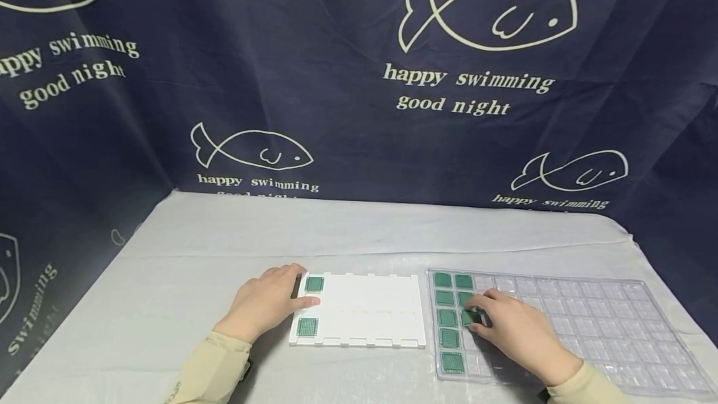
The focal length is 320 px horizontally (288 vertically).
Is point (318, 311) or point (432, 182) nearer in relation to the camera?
point (318, 311)

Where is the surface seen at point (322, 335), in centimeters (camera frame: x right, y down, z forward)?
(-5.4, 21.8, 46.8)

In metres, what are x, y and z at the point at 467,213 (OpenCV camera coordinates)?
(0.238, 0.027, 0.689)

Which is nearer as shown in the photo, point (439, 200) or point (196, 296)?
point (196, 296)

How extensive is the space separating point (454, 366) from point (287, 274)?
283 mm

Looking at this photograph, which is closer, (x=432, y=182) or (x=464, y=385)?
(x=464, y=385)

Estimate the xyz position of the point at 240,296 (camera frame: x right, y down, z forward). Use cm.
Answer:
(-16.1, 14.2, 43.7)

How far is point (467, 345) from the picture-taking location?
18.37 inches

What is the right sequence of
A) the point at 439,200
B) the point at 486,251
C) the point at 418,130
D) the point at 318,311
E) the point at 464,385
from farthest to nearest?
1. the point at 439,200
2. the point at 486,251
3. the point at 418,130
4. the point at 318,311
5. the point at 464,385

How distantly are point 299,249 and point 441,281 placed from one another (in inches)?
10.57

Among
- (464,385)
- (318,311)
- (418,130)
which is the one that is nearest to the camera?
(464,385)

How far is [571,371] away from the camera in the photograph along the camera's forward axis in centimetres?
33.8

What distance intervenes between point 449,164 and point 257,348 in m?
0.47

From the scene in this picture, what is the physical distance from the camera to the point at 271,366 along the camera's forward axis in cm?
44.4

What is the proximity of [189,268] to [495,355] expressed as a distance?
1.726 feet

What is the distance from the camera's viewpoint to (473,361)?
448 mm

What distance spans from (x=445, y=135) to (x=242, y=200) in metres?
0.46

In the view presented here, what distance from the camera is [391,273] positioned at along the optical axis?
54.8 cm

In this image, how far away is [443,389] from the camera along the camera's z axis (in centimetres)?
42.3

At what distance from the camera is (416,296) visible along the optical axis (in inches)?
20.52

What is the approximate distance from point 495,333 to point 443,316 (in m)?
0.10

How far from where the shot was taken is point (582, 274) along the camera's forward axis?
56.6cm

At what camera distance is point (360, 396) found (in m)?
0.41
